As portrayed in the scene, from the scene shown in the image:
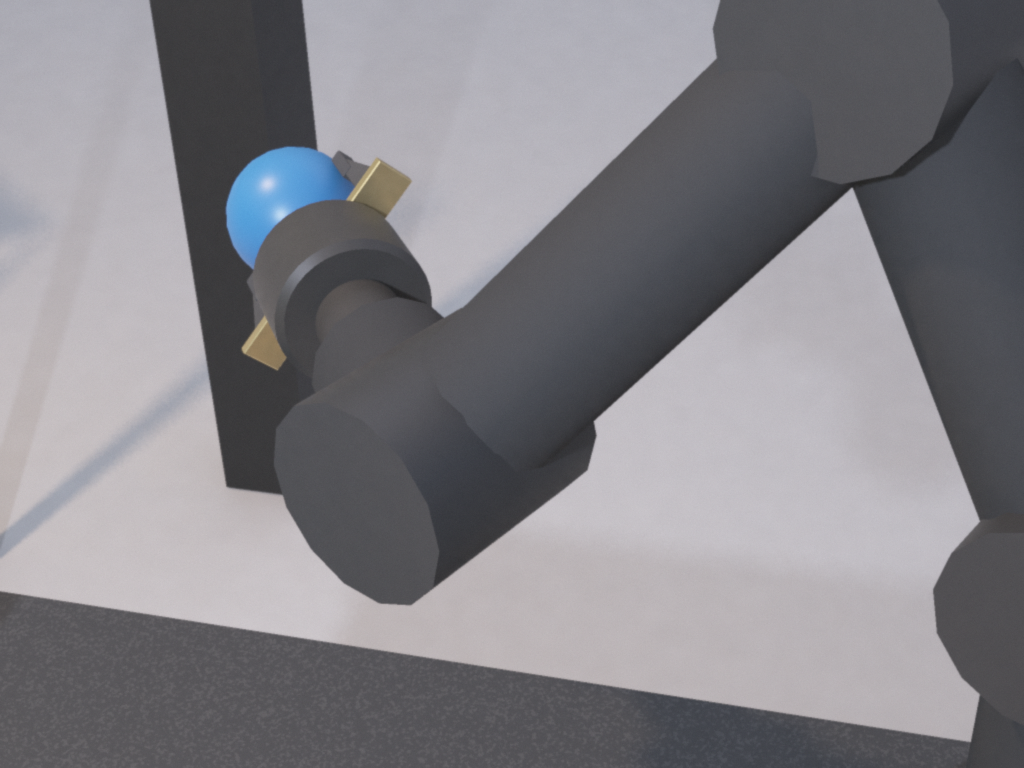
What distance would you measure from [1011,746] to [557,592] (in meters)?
1.457

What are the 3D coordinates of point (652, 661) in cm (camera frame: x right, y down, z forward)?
(18.0, 35.5, 189.5)

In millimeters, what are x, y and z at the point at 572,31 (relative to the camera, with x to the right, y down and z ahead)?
(163, -949, 3989)

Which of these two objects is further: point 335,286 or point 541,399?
point 335,286

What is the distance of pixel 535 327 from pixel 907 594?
1.581 m

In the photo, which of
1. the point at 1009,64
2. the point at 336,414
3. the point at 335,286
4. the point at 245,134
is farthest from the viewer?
the point at 245,134

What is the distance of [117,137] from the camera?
3438 mm

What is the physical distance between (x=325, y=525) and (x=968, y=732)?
139.9 centimetres

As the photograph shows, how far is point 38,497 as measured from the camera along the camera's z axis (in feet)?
7.332

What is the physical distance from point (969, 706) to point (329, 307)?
138.5 cm

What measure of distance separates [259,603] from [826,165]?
1625 mm

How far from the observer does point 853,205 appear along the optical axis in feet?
9.920

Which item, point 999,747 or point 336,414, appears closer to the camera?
point 336,414

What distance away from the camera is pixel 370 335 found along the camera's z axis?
0.605m

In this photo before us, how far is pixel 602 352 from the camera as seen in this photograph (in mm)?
530

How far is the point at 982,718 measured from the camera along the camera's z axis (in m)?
0.590

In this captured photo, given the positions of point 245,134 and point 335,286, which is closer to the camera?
point 335,286

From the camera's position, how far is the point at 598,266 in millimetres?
521

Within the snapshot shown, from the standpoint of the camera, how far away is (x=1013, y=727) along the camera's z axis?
0.567 m

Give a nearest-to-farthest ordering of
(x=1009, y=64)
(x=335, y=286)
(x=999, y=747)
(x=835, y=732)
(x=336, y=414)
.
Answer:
1. (x=1009, y=64)
2. (x=336, y=414)
3. (x=999, y=747)
4. (x=335, y=286)
5. (x=835, y=732)

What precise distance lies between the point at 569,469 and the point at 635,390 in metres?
1.866

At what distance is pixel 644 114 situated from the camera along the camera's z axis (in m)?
3.472

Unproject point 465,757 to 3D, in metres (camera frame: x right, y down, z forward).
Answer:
(-0.023, 0.186, 0.736)
